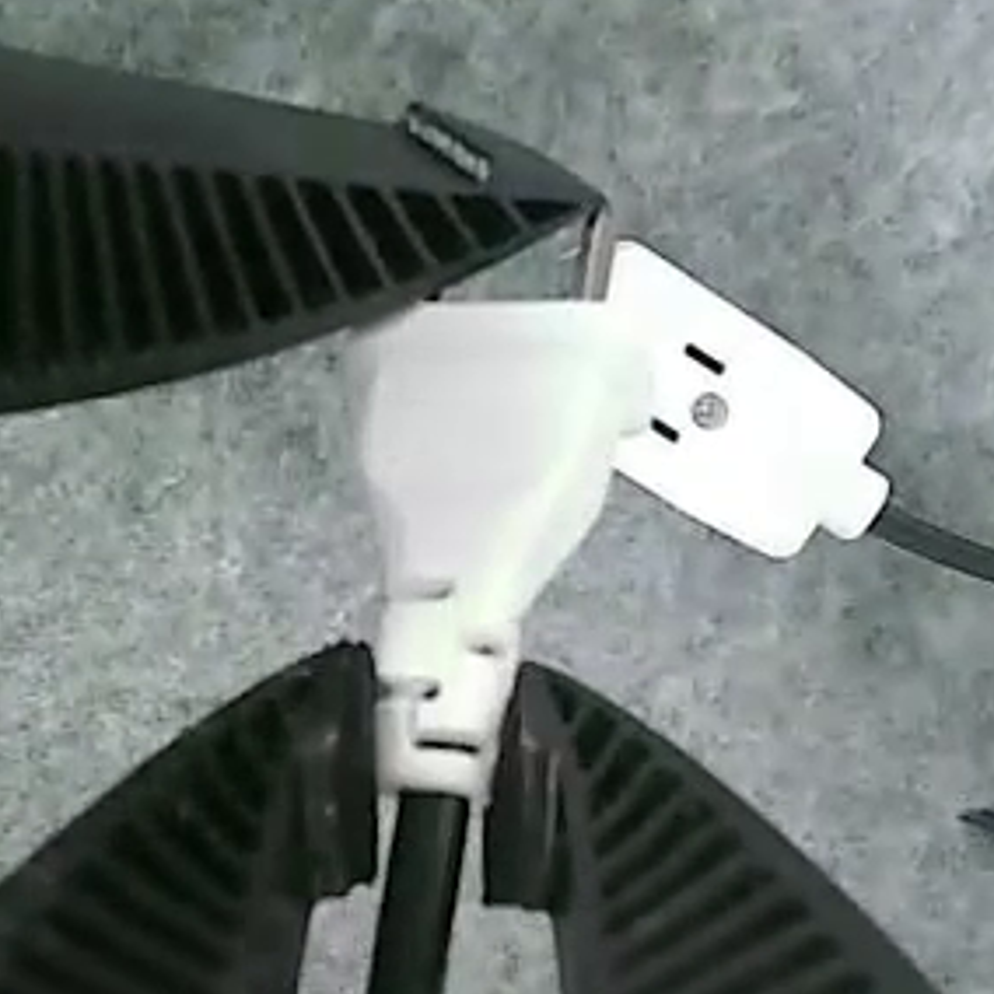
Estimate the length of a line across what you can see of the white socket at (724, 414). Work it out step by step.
Physical size ≈ 3.0 cm
Edge pixels: (667, 501), (779, 332)
Size in pixels = √((779 - 667)² + (501 - 332)²) = 203 px
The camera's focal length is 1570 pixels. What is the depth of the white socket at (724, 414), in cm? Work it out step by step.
Depth = focal length × physical size / size in pixels = 1570 × 3.0 / 203 = 23.2 cm
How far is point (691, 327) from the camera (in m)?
0.23
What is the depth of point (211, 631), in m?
0.26
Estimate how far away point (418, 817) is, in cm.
11.6
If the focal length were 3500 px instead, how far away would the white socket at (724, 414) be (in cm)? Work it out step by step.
Depth = focal length × physical size / size in pixels = 3500 × 3.0 / 203 = 51.7 cm
